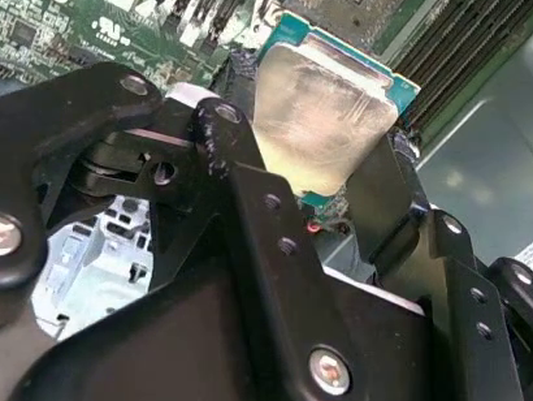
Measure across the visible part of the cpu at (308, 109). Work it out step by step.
Actual size: about 4.1 cm
Opposite edges: (255, 76), (371, 148)
Apparent size = sqrt((371 - 255)^2 + (148 - 76)^2) = 137 px
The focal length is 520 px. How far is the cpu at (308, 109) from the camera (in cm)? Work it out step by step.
Distance = focal length * actual size / apparent size = 520 * 4.1 / 137 = 15.6 cm
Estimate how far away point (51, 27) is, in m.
0.262
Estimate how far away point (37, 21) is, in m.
0.261
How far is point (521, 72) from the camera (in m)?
0.257
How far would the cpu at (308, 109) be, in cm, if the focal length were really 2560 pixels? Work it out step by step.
Distance = focal length * actual size / apparent size = 2560 * 4.1 / 137 = 76.6 cm
